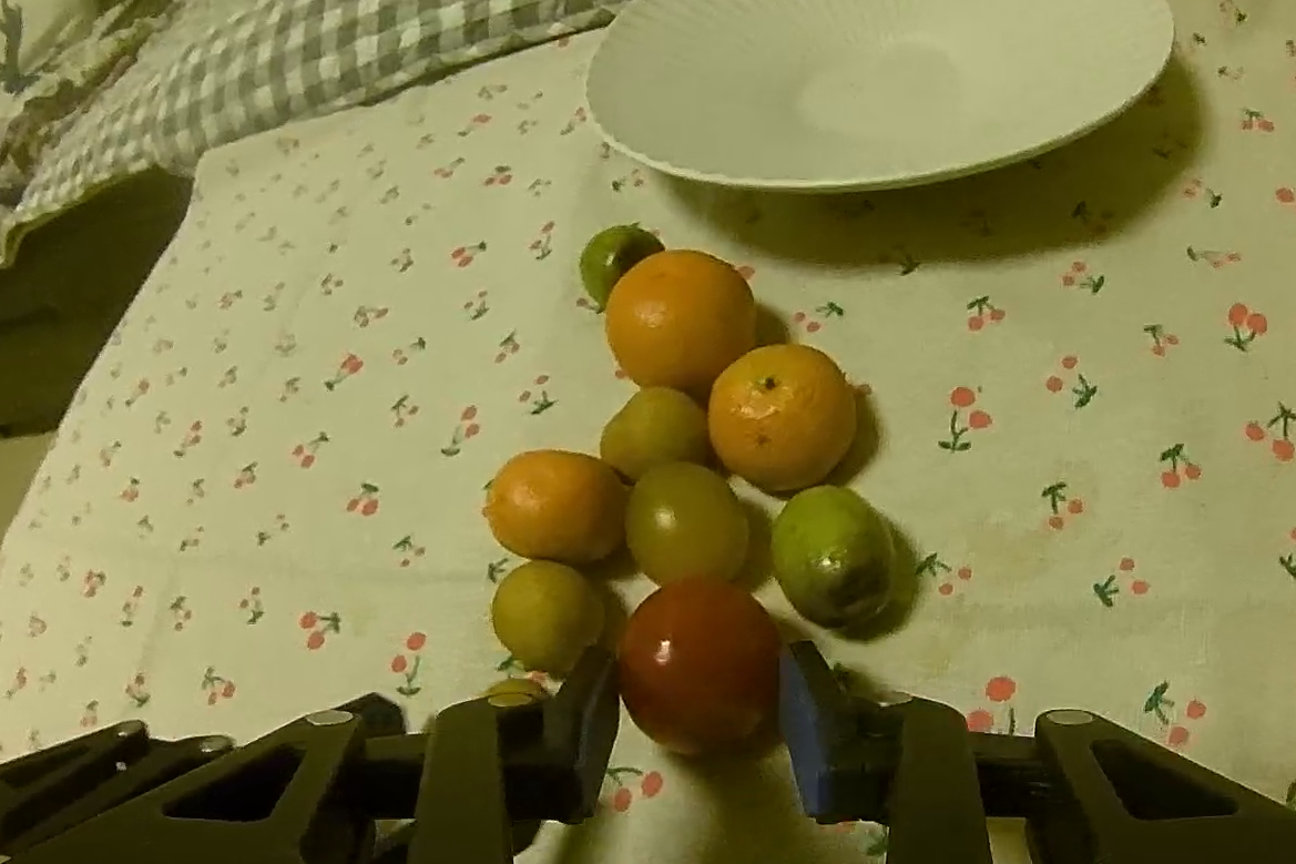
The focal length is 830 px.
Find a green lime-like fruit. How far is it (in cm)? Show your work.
Location: (833, 547)
Endpoints: (833, 486), (833, 628)
Size in the image = 628 − 486 = 142 px
Actual size ≈ 3.0 cm
Depth = focal length × actual size / size in the image = 830 × 3.0 / 142 = 17.5 cm
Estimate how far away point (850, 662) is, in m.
0.175
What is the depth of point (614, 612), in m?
0.198
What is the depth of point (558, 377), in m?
0.247
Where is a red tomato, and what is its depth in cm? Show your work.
Location: (697, 651)
Endpoints: (700, 578), (700, 753)
Size in the image = 753 − 578 = 175 px
Actual size ≈ 3.5 cm
Depth = focal length × actual size / size in the image = 830 × 3.5 / 175 = 16.6 cm
